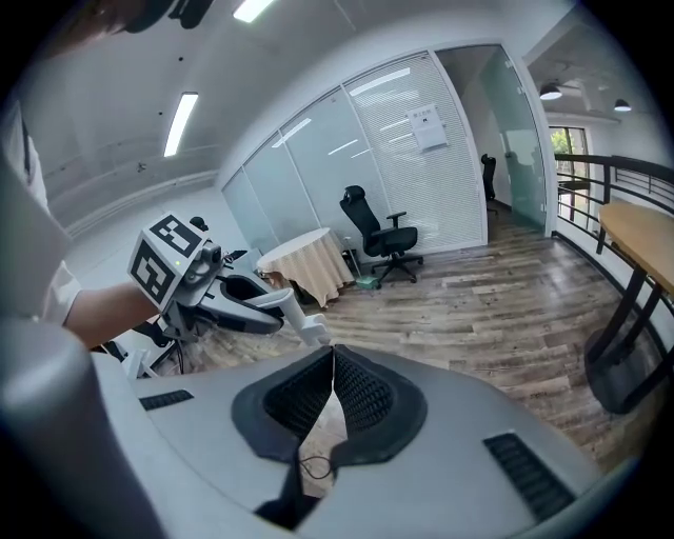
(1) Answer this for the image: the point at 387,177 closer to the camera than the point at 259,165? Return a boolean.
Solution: true
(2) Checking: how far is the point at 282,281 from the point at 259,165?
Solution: 2.00 m
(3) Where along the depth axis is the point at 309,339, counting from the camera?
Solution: 0.21 m
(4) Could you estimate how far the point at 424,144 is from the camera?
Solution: 1.33 m
